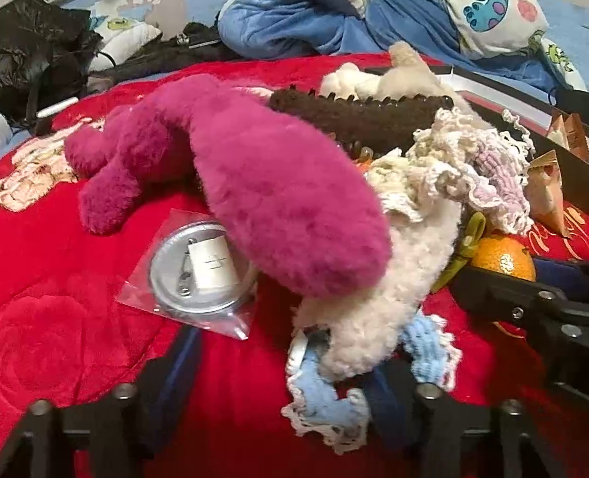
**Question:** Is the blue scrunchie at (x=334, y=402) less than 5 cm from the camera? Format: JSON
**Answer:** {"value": false}

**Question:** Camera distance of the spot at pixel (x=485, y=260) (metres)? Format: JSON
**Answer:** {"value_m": 0.111}

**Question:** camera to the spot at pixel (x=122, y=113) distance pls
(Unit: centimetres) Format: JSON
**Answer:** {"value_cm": 16.9}

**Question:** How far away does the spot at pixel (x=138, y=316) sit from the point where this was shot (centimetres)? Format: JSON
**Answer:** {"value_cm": 11.6}

